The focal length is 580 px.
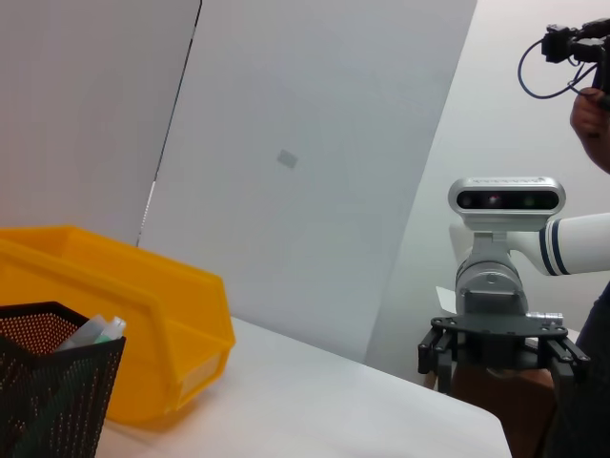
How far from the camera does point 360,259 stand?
87.3 centimetres

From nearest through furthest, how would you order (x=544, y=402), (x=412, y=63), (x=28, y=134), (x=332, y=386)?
(x=28, y=134), (x=332, y=386), (x=412, y=63), (x=544, y=402)

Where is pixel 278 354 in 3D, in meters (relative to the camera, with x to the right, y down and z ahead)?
(-0.027, 0.165, 0.778)

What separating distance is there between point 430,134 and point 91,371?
624mm

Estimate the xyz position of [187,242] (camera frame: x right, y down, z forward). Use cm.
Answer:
(-17.5, 1.8, 91.5)

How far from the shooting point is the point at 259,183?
35.05 inches

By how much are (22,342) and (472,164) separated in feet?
7.58

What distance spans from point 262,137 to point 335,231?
0.591 feet

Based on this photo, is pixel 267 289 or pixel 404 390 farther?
pixel 267 289

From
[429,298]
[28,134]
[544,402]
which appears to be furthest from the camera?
[429,298]

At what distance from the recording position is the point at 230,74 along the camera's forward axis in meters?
0.88

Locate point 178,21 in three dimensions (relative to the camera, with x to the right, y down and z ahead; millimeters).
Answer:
(-170, -299, 832)

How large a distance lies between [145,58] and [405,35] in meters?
0.37

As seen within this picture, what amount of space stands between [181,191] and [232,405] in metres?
0.42

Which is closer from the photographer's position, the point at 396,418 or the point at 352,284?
the point at 396,418

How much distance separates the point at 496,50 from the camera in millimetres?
2423

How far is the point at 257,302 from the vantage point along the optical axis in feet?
2.96

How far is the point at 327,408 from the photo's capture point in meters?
0.65

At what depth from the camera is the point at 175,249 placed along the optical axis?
0.92 m

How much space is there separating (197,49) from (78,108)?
265mm

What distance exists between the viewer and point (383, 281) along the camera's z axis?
868 millimetres

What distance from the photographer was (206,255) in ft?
2.99

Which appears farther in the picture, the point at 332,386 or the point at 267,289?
the point at 267,289
